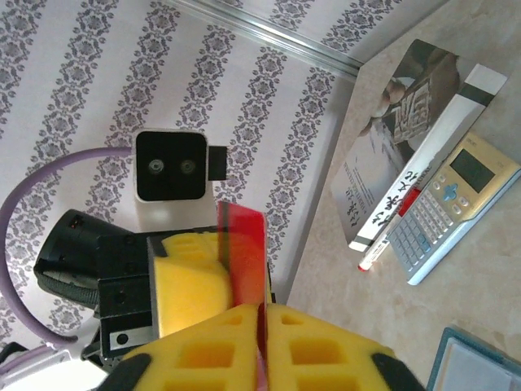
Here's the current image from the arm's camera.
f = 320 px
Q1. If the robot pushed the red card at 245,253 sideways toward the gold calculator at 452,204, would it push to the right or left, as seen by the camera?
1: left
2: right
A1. 2

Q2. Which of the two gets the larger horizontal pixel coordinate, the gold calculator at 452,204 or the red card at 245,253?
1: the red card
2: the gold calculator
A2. 2

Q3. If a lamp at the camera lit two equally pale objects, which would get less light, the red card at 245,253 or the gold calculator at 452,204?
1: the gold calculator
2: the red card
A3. 1

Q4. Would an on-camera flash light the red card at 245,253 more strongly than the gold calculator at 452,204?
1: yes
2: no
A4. 1

